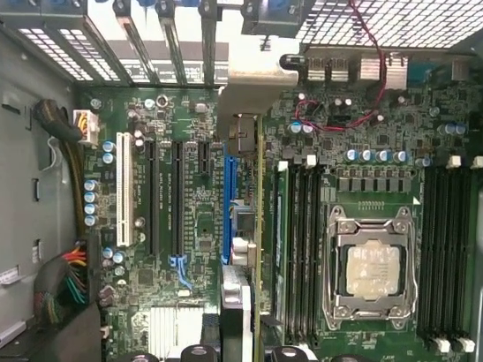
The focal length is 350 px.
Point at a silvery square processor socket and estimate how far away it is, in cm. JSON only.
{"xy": [372, 270], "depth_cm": 27.8}
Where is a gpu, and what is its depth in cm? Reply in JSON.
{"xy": [236, 309], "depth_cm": 12.7}
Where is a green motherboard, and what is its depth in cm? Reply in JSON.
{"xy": [139, 283], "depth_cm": 27.9}
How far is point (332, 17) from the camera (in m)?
0.200
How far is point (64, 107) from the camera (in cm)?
25.5
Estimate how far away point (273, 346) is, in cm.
11.7
